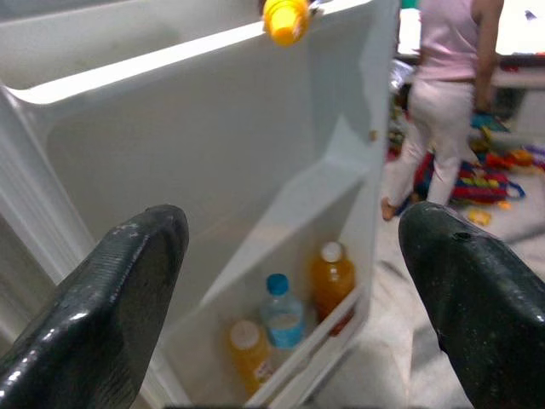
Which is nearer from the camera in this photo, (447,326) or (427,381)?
(447,326)

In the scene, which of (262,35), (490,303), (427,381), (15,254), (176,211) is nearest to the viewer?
(490,303)

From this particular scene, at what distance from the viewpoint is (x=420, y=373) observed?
0.853 metres

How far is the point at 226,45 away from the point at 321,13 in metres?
0.136

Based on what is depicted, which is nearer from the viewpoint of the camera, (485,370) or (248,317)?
(485,370)

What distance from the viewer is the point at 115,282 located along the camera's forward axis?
0.062 meters

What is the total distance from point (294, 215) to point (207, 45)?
244 mm

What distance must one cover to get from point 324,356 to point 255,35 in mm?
525

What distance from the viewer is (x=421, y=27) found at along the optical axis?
3.242 ft

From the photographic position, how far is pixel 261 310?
0.512m

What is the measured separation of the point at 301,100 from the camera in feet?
1.487

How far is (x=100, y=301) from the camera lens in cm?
5.8

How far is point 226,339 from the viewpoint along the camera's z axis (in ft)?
1.563

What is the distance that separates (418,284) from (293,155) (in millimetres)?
398

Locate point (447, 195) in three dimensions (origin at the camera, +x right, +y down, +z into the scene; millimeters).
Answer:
(615, -23, 1206)

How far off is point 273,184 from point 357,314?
348 mm

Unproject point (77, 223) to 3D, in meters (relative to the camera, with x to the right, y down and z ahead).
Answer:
(-0.128, 0.014, 0.229)

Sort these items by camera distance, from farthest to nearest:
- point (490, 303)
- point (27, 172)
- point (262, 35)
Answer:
point (262, 35), point (27, 172), point (490, 303)

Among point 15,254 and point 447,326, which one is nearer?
point 447,326

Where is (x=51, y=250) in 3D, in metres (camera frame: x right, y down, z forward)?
(-0.153, 0.034, 0.239)

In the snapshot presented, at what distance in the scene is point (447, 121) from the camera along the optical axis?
102.9 cm

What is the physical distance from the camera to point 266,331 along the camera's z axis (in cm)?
50.6
